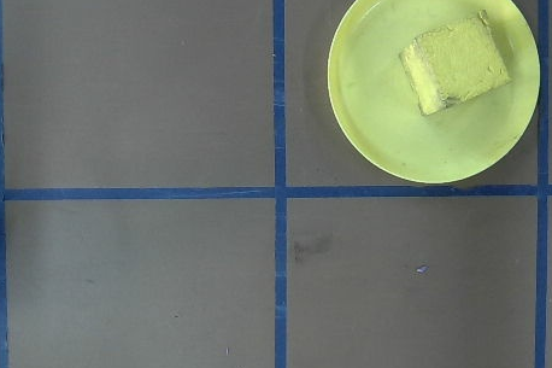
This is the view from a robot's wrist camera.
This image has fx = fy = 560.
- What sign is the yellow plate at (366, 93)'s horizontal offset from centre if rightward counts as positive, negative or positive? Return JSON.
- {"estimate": "positive"}
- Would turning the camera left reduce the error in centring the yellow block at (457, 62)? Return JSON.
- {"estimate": "no"}
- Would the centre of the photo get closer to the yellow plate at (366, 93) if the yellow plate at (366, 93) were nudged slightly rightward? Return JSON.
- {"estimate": "no"}
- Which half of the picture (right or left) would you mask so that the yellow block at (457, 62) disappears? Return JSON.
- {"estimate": "right"}
